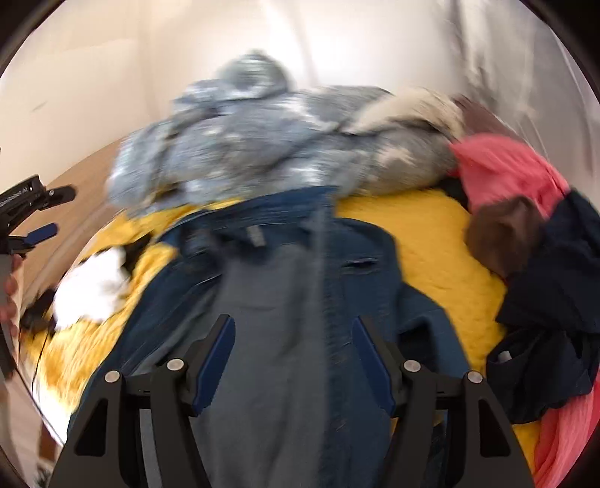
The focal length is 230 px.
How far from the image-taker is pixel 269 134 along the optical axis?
437 mm

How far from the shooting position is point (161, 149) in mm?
440

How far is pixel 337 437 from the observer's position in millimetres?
143

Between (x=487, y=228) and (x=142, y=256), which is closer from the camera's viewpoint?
(x=487, y=228)

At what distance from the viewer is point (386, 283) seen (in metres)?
0.26

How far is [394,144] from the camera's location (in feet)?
1.36

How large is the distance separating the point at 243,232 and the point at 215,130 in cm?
25.1

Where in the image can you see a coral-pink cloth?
(503, 165)

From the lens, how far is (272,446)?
14.9cm

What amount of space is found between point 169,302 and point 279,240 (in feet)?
0.66

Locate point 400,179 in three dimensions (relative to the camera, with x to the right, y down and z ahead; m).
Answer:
(0.225, -0.166, 0.425)

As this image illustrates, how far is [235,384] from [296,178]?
0.40m

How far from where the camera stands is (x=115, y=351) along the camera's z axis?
0.733 feet

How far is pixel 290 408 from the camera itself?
0.588 ft

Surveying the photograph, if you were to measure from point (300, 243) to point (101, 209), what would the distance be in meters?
1.28

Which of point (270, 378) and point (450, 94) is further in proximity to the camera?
point (450, 94)

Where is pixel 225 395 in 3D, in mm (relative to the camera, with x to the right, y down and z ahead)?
(-72, 144, 205)

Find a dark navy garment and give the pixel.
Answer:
(555, 300)

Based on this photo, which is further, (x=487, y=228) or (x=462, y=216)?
(x=462, y=216)
